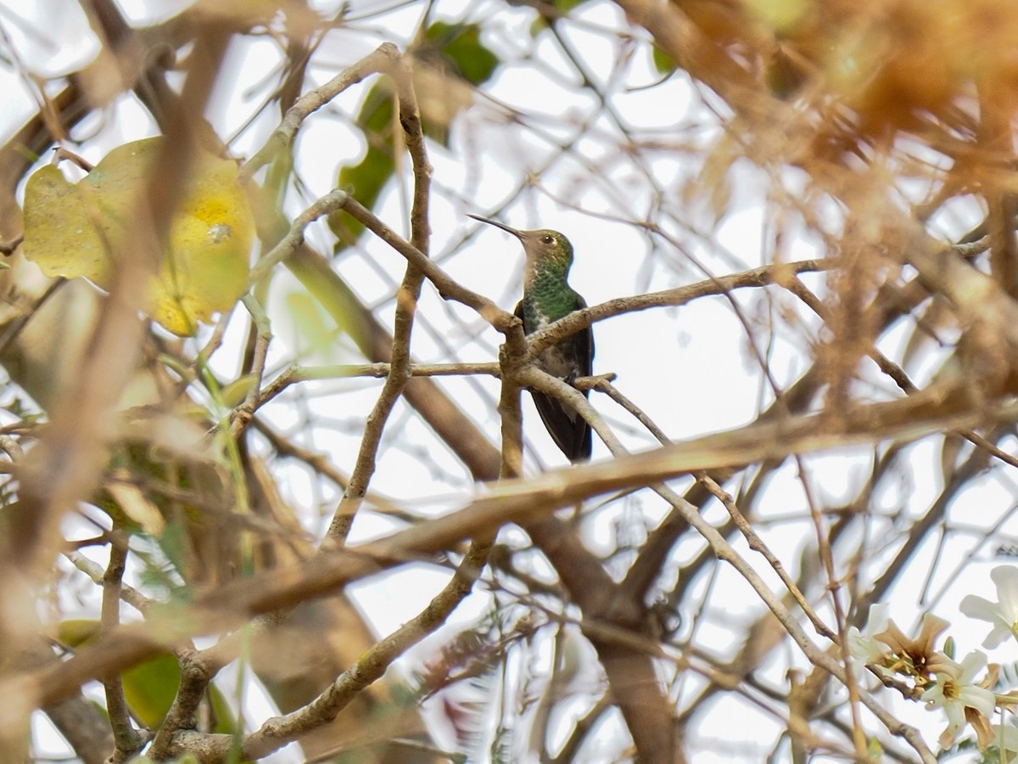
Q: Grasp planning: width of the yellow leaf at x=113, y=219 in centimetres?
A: 5.3 cm
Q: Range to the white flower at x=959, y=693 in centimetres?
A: 55.5 cm
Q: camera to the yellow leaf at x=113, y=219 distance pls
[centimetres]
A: 55.5 cm
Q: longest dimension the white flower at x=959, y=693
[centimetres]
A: 3.2 cm
